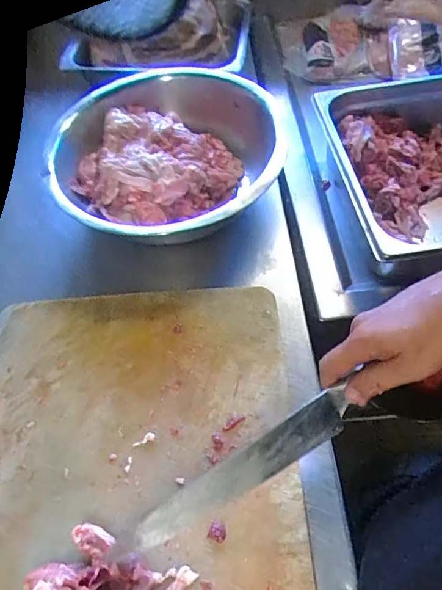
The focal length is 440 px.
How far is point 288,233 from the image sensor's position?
2.024ft

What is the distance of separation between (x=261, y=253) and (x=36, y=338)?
11.99 inches

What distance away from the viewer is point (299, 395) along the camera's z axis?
1.559 ft

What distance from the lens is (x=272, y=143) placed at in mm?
596

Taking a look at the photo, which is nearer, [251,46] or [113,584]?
[113,584]

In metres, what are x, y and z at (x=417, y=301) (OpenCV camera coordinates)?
(0.158, 0.005, 0.351)

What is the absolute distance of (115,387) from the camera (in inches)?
19.08

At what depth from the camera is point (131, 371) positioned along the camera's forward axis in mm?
496

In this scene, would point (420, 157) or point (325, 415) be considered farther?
point (420, 157)

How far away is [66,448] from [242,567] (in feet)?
0.682

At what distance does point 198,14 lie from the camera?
785mm

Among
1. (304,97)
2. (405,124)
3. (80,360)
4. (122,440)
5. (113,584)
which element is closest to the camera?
(113,584)

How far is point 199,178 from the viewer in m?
0.600

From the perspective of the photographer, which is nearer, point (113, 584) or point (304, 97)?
point (113, 584)

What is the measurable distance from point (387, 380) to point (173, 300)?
0.280 metres

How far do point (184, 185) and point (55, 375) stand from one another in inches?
11.60

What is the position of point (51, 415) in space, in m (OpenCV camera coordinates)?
(-0.183, 0.130, 0.470)

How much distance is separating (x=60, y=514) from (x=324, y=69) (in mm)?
858

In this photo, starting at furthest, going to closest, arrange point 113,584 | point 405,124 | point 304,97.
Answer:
1. point 304,97
2. point 405,124
3. point 113,584

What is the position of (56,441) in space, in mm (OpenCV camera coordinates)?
(-172, 153, 456)

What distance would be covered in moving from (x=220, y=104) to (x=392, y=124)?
0.270 meters

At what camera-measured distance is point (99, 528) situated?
15.82 inches

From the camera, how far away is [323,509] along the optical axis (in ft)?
1.401
